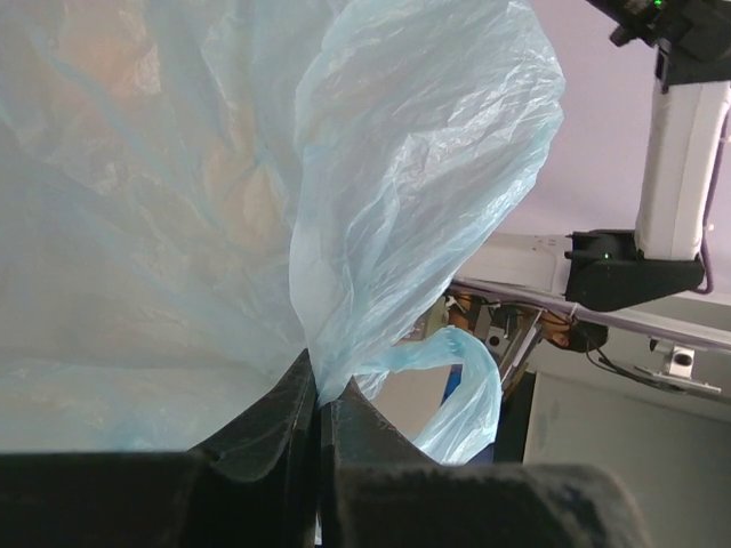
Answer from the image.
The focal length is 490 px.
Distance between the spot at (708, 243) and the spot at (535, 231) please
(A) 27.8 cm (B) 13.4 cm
(A) 27.8 cm
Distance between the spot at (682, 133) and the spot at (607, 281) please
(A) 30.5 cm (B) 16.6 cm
(B) 16.6 cm
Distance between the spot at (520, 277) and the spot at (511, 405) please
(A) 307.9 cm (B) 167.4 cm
(A) 307.9 cm
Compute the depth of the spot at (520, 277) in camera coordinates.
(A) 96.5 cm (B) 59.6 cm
(B) 59.6 cm
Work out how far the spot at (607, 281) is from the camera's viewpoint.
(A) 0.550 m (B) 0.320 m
(A) 0.550 m
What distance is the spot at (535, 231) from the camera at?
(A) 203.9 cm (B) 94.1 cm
(B) 94.1 cm
